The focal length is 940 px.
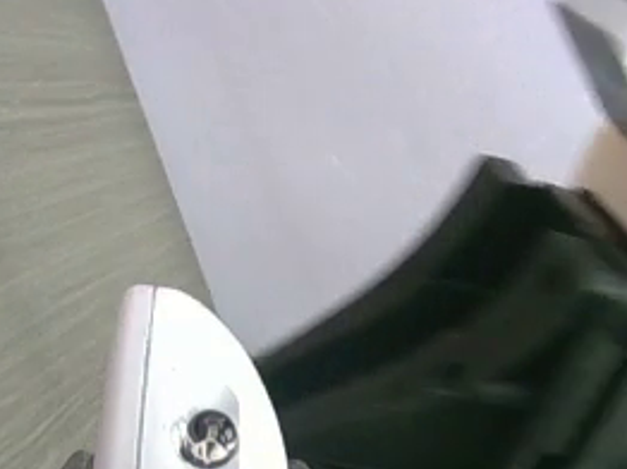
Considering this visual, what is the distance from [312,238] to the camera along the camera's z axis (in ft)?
2.538

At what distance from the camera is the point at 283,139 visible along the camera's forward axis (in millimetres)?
764

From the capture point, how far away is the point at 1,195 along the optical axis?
0.476 metres

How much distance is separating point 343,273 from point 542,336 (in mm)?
557

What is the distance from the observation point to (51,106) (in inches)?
22.71

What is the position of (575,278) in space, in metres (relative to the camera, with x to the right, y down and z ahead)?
(0.058, 0.010, 0.217)

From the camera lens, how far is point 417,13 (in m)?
0.742

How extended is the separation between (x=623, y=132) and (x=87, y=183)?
412 millimetres

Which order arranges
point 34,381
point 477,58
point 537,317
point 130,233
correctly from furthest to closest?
point 477,58 > point 130,233 > point 34,381 > point 537,317

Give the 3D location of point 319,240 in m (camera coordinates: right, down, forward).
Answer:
(0.004, 0.006, 0.773)

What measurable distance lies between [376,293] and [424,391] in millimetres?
45

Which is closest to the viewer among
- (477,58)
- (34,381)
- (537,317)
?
(537,317)

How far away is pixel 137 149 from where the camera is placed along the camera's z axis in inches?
27.66

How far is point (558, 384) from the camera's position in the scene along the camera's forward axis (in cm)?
22.3

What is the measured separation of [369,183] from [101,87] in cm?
22.3

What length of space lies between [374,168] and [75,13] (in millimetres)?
255

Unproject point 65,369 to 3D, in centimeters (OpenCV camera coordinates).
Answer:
(-13.0, 7.0, 48.0)

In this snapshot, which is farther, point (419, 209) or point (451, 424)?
point (419, 209)

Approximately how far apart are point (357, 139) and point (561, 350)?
54.7 cm

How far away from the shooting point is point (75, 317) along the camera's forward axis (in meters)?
0.510

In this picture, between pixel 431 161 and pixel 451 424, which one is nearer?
pixel 451 424

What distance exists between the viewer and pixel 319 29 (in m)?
0.751

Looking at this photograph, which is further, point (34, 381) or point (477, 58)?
point (477, 58)
